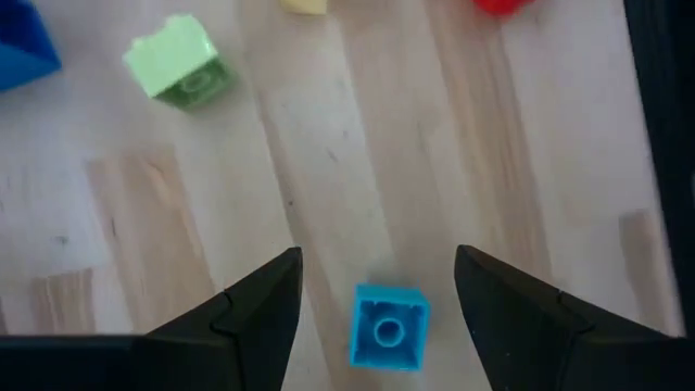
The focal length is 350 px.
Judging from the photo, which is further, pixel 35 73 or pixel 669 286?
pixel 669 286

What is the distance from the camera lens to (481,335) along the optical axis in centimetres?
8.9

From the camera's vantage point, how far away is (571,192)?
0.179 meters

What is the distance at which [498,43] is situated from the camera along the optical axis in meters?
0.172

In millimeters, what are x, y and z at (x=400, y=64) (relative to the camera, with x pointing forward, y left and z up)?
(170, -24, 65)

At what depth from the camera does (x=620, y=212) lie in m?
0.181

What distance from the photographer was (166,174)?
168 mm

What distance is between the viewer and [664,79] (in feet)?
0.581

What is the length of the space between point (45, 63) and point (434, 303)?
0.696ft

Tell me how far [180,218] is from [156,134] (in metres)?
0.042

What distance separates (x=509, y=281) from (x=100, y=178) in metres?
0.180

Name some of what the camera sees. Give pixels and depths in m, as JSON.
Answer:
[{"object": "small blue brick", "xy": [388, 327], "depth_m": 0.157}]

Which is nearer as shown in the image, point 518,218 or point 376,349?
point 376,349

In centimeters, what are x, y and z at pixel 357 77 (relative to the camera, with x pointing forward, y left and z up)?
(16.9, -0.4, 5.9)

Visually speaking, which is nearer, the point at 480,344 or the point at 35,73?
the point at 480,344

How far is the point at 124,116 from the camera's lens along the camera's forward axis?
165mm

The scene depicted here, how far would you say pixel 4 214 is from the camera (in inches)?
6.48

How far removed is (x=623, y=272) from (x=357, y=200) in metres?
0.146
